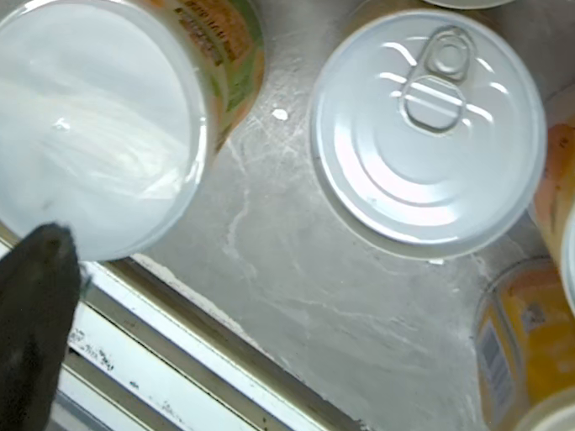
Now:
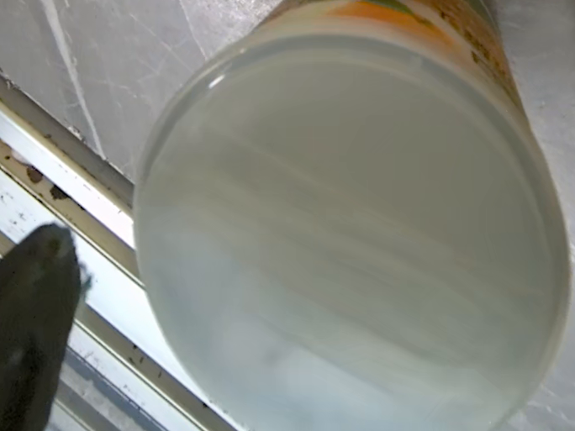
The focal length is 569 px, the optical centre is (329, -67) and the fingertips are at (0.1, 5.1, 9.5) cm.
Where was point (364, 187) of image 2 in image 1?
[92, 79]
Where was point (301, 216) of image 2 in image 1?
[57, 100]
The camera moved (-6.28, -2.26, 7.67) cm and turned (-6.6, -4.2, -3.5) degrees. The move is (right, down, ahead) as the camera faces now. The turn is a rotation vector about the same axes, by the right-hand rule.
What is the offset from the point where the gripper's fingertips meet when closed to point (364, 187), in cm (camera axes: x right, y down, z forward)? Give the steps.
Same point in image 1: (92, 79)
Lens distortion: small
Corrected for the turn = (92, 79) rotated by (6.6, 4.2, 3.5) degrees = (138, -5)
Shift in x = 138 - 364 = -226 px
Pixels from centre = 138 - 329 = -191 px
Depth = (focal length · move right - pixels from centre · move ahead) / shift = (569 · (-6.28) - (-191) · 7.67) / (-226) = (-3573.32 - (-1464.97)) / (-226) = -2108.35 / (-226) = 9.3 cm
Right of the camera ≈ 0.6 cm
Down from the camera ≈ 3.9 cm
From the fingertips = (right, down, depth) - fingertips = (0.6, 3.9, 9.3) - (0.1, 5.1, 9.5) = (0.5, -1.2, -0.2) cm
Between the fingers? maybe
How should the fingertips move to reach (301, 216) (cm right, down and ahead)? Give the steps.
Same point in image 1: (57, 100)
Lens distortion: small
Corrected for the turn = (57, 100) rotated by (6.6, 4.2, 3.5) degrees = (105, 12)
Shift in y = 12 - 216 = -204 px
Pixels from centre = 12 - (-67) = 79 px
Depth = (focal length · move down - pixels from centre · move ahead) / shift = (569 · (-2.26) - 79 · 7.67) / (-204) = (-1285.94 - 605.93) / (-204) = -1891.87 / (-204) = 9.3 cm
Right of the camera ≈ -0.5 cm
Down from the camera ≈ 4.3 cm
From the fingertips = (right, down, depth) - fingertips = (-0.5, 4.3, 9.3) - (0.1, 5.1, 9.5) = (-0.6, -0.8, -0.2) cm
Between the fingers? yes
